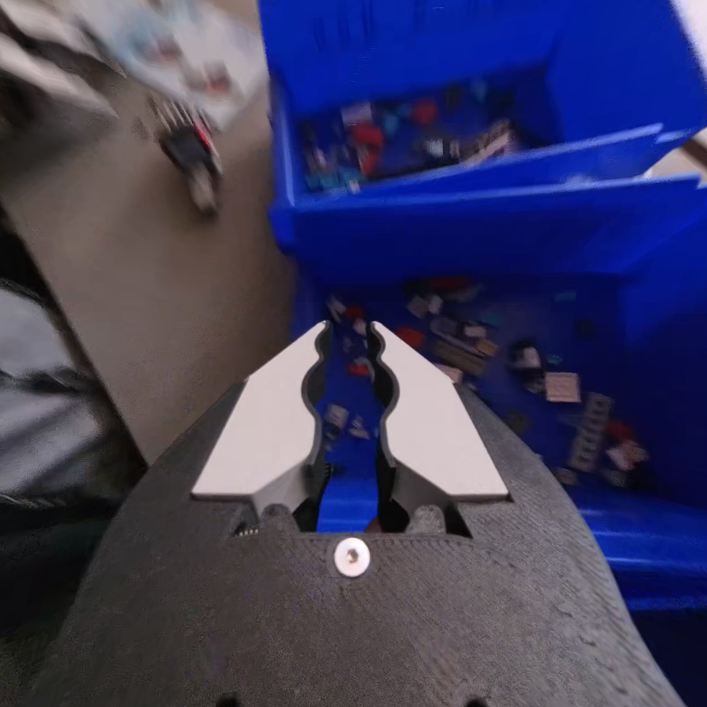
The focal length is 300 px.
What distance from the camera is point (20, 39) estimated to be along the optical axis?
342 mm

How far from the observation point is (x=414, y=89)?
12.61 inches

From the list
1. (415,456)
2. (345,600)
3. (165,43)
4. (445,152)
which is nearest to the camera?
(345,600)

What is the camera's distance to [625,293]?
0.821ft

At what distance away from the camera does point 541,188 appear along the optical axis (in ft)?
0.59

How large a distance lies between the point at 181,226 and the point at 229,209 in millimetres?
58

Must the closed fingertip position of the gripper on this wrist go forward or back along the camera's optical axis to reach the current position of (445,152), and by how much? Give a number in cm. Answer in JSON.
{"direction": "forward", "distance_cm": 14.6}

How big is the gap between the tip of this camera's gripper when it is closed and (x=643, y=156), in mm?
227

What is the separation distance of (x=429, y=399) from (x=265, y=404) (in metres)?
0.05

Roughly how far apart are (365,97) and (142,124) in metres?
0.28

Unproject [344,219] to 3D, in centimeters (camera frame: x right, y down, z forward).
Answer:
(-0.6, -9.2, 20.4)

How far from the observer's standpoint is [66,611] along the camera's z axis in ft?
1.08

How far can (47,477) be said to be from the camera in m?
0.28

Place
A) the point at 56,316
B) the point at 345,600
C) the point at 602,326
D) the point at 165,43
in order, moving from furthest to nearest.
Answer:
1. the point at 165,43
2. the point at 56,316
3. the point at 602,326
4. the point at 345,600

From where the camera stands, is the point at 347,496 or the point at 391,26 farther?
the point at 391,26

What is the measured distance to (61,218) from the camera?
355mm

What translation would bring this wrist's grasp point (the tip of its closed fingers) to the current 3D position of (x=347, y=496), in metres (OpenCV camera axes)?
(-0.003, 0.123, 0.072)

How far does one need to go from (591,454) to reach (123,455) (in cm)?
46.3

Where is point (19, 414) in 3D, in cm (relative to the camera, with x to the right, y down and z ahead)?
(-30.8, 5.7, 27.3)

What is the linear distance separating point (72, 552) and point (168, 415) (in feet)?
0.58

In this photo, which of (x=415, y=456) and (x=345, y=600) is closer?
(x=345, y=600)

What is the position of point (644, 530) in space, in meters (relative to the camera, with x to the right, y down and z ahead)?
(0.168, 0.102, 0.171)

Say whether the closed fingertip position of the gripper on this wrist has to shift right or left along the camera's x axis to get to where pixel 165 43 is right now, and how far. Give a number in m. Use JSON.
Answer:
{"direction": "left", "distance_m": 0.240}

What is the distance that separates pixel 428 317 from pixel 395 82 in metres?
0.26

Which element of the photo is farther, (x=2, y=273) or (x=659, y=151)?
(x=2, y=273)

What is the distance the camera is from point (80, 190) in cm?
35.9

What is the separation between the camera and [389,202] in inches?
7.46
